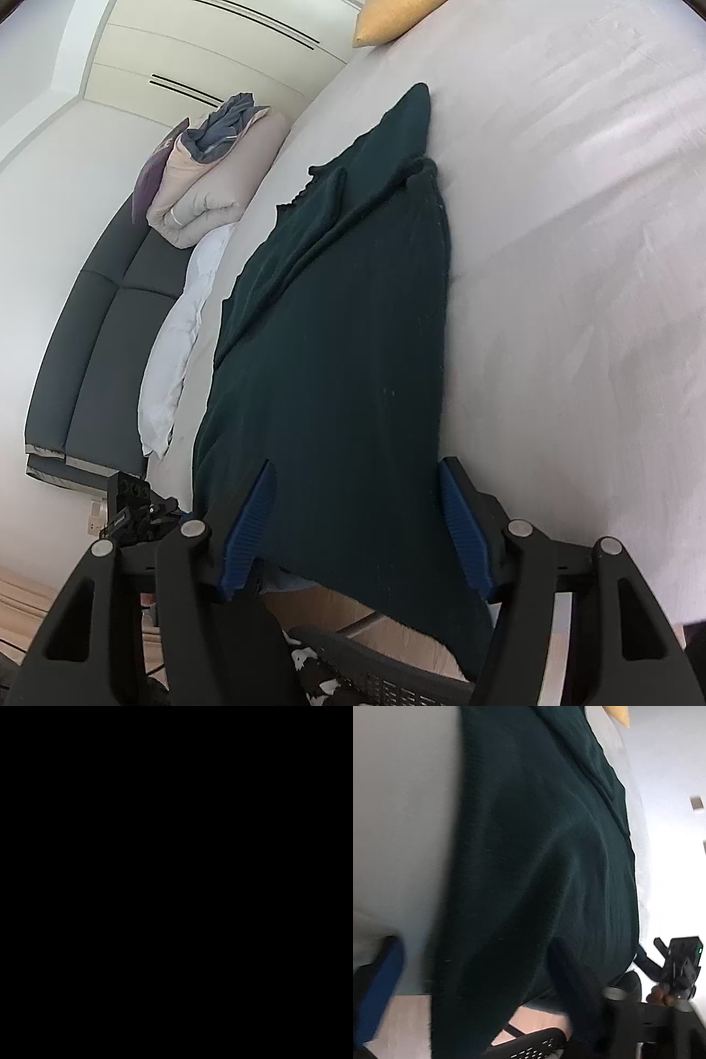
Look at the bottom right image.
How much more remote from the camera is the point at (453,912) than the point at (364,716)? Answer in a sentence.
My estimate is 4.2 cm.
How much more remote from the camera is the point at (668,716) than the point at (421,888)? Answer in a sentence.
My estimate is 188.7 cm.
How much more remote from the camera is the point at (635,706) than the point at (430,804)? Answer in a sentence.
My estimate is 206.4 cm.
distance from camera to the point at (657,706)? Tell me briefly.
Maybe 206.0 cm.
